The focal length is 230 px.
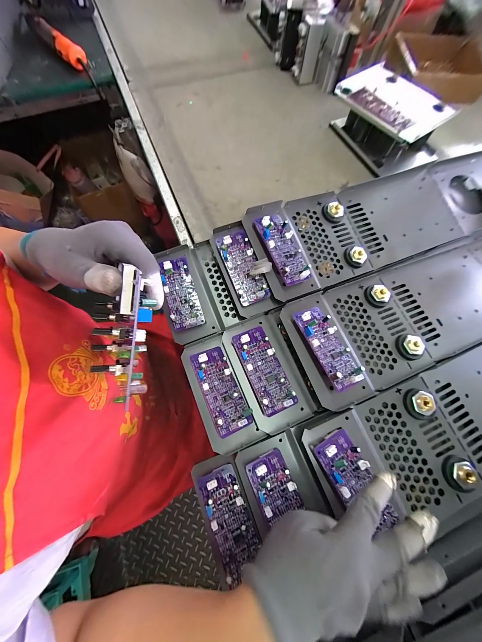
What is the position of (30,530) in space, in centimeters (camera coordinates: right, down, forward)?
(-15.8, 15.7, 16.9)

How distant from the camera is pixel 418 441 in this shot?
0.284m

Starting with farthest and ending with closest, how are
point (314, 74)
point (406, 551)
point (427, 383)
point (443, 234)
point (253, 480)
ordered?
point (314, 74)
point (443, 234)
point (427, 383)
point (253, 480)
point (406, 551)

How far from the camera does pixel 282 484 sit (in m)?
0.267

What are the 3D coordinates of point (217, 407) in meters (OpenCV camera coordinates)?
(-0.030, 0.112, 0.290)

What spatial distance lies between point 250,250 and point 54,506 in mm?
349

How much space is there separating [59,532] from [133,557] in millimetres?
195

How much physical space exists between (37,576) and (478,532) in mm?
415

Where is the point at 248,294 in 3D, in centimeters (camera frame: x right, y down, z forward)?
(1.1, -4.1, 34.0)

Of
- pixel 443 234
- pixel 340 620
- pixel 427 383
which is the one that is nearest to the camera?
pixel 340 620

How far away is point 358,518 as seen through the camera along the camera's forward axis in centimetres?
19.2

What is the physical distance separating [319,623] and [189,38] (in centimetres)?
128.2

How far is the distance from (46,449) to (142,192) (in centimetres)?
70.3

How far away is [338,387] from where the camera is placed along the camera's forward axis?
0.276 meters

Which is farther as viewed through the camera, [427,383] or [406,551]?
[427,383]

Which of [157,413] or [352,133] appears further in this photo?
[352,133]

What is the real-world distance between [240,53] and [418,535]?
1.101m

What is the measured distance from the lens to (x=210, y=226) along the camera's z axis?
42.7cm

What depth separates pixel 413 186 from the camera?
423 millimetres

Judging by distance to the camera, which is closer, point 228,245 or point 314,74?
point 228,245

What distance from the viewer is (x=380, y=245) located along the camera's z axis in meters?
0.390

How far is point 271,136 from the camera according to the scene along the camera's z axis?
553 millimetres

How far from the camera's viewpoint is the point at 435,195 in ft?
1.383
